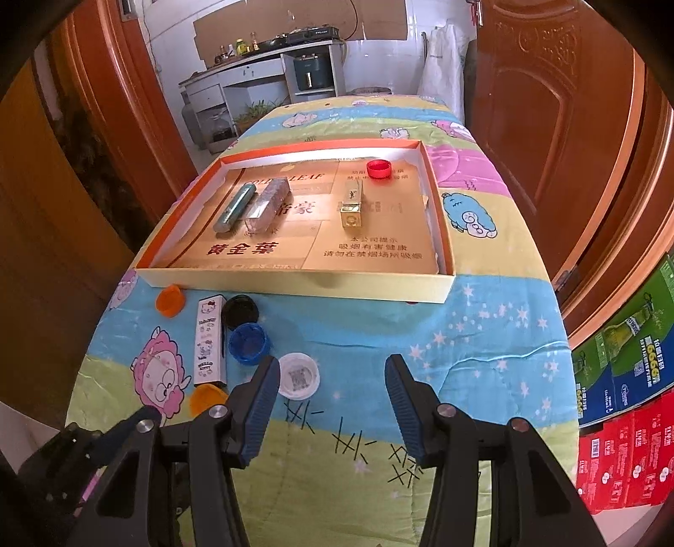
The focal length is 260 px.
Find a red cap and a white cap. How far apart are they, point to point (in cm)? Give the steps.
Red cap: at (379, 168), depth ≈ 28.9 cm
White cap: at (298, 375), depth ≈ 15.9 cm
Offset in the image plane ≈ 22.1 cm
Depth offset = 28.9 - 15.9 = 13.0 cm
Straight-line distance = √(offset in the image plane² + depth offset²) = √(22.1² + 13.0²) = 25.6 cm
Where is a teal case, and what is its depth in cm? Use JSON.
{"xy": [236, 208], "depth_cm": 26.8}
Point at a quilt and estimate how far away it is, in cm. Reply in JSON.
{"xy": [485, 337], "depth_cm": 16.3}
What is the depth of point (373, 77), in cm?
146.7
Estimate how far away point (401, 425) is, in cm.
8.8
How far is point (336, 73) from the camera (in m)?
1.250
